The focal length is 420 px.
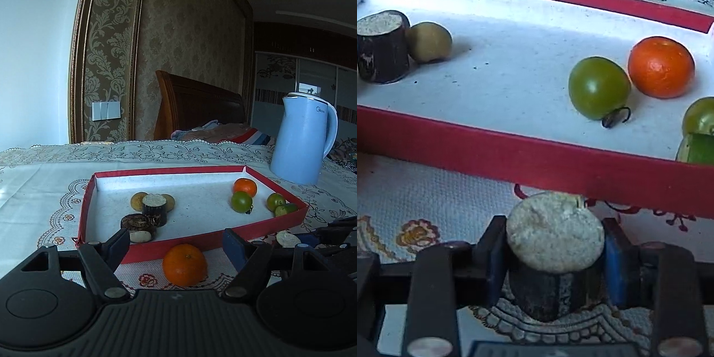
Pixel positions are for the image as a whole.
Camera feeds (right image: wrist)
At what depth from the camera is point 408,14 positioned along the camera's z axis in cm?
32.4

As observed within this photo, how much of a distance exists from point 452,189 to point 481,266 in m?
0.098

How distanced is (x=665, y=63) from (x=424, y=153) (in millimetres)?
150

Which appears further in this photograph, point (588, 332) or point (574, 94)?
point (574, 94)

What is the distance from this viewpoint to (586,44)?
11.93 inches

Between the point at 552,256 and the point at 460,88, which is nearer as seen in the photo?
the point at 552,256

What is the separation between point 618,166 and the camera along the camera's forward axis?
17.5 centimetres

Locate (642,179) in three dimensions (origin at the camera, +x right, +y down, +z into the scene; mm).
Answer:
(46, 1, 179)

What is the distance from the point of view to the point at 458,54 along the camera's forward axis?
0.924 ft

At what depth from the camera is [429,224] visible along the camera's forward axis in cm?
17.9

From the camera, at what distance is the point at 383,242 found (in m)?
0.169

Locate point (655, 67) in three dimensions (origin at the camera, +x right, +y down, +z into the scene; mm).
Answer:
(73, -66, 245)

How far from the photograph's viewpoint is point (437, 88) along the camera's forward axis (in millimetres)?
249

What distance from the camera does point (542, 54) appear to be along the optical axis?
28.8 centimetres

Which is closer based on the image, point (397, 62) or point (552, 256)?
point (552, 256)

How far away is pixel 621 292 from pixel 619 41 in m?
0.254

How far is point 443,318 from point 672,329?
38 mm
